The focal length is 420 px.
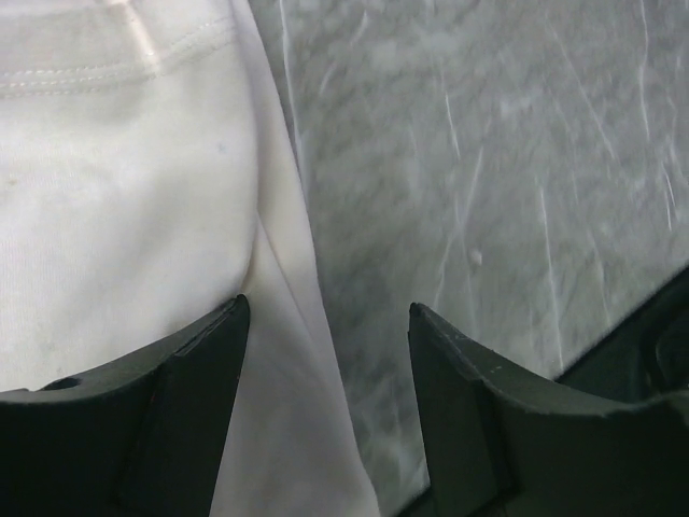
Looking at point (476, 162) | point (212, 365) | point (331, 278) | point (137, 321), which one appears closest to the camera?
point (212, 365)

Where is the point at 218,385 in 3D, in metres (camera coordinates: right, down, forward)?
(-0.035, 0.035, 0.118)

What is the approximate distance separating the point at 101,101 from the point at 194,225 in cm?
5.0

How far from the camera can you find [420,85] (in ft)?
0.630

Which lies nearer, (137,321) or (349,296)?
(137,321)

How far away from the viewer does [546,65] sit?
0.222m

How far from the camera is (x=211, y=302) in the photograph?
14.5cm

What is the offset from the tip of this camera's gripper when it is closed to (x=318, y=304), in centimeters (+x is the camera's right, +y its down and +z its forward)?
(-0.4, -0.1, 1.5)

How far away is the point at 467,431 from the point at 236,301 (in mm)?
89

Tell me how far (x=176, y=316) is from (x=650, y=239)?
25.8 cm

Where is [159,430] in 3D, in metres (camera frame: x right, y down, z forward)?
(-0.036, 0.033, 0.082)

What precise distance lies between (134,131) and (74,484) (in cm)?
11.3

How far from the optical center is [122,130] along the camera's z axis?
138 millimetres

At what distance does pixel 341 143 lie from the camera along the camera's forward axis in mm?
176

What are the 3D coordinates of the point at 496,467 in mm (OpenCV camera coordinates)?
(24, 32, 65)

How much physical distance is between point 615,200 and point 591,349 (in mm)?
84

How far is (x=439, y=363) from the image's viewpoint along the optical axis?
10.3cm

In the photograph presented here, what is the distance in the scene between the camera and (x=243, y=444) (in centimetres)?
15.2

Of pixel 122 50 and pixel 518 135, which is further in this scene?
pixel 518 135

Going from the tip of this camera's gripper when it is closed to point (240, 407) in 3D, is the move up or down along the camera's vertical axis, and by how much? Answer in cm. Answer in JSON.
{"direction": "down", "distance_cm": 3.5}

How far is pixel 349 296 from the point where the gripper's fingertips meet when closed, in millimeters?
25

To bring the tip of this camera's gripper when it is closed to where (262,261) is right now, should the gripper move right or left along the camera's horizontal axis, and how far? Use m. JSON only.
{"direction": "left", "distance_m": 0.023}

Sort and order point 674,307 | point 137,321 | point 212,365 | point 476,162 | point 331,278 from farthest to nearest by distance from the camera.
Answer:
point 674,307 → point 476,162 → point 331,278 → point 137,321 → point 212,365

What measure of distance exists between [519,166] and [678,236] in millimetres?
126

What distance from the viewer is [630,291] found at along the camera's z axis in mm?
233

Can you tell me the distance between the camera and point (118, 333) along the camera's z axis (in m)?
0.134

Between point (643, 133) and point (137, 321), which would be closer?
point (137, 321)
